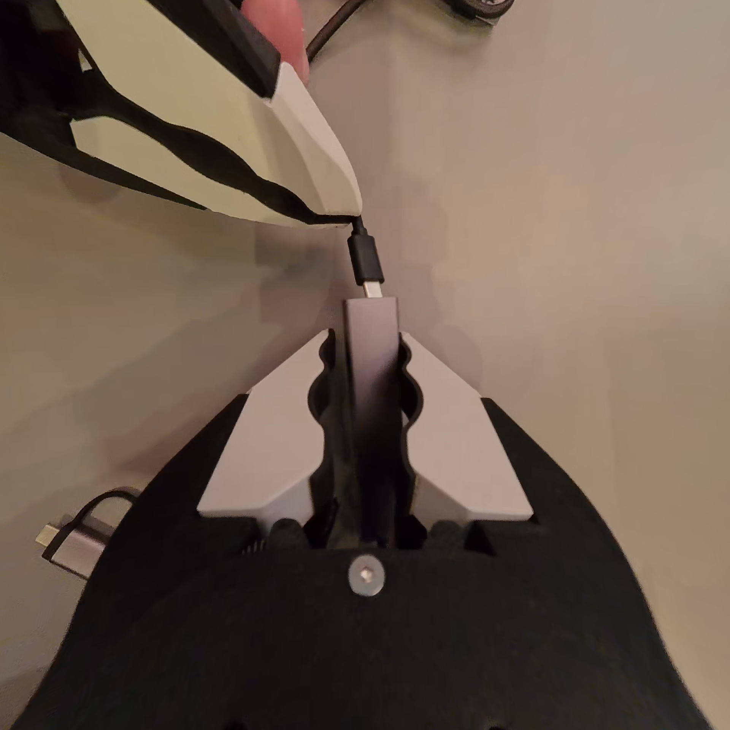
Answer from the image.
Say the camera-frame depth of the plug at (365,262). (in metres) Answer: About 0.124 metres
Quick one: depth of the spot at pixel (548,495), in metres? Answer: About 0.067 metres
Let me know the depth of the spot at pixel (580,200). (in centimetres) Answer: About 16.5 centimetres
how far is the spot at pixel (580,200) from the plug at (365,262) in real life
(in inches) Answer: About 5.2 inches
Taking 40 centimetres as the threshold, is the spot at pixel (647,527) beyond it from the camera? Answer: No
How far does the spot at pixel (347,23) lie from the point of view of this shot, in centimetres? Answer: About 16.0 centimetres
